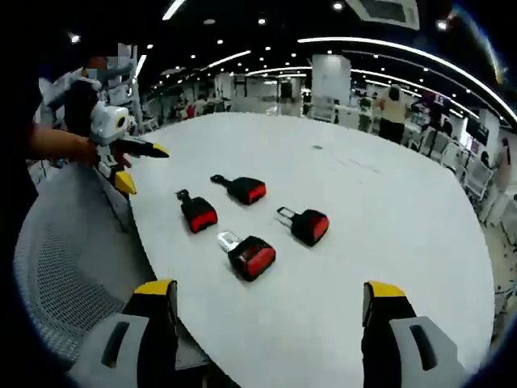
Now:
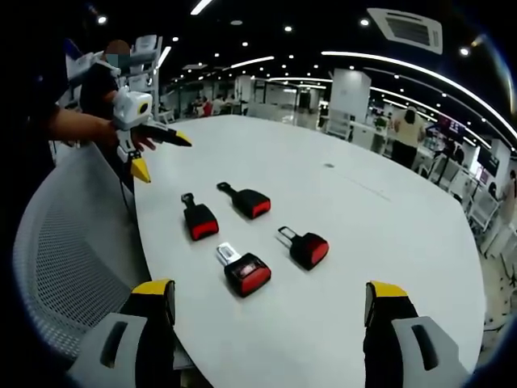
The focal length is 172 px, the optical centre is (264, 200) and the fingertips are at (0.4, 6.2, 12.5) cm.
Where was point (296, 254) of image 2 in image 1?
[298, 231]
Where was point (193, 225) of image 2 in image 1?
[192, 219]
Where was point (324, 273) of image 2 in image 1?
[327, 248]
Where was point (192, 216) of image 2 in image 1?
[190, 210]
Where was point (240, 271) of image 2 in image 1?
[245, 254]
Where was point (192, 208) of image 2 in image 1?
[189, 203]
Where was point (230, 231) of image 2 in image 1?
[229, 219]
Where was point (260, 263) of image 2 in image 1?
[263, 244]
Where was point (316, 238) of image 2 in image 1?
[315, 214]
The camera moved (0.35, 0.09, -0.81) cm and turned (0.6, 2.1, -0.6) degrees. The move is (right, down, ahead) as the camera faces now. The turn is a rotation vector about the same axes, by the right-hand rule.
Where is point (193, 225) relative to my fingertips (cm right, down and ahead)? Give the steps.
In image 1: (192, 219)
Lens distortion: small
With the camera's turn undone = (192, 219) rotated by (-0.6, -2.1, 0.6) degrees = (184, 220)
Parallax in x = 184 - 193 = -9 px, too small to triangulate
Depth by eye ≈ 26.1 cm
Right of the camera ≈ -11.5 cm
Down from the camera ≈ 4.2 cm
From the fingertips = (right, down, depth) - fingertips = (-11.5, 4.2, 26.1) - (0.4, 6.2, 12.5) = (-11.9, -2.0, 13.6) cm
Between the fingers? no
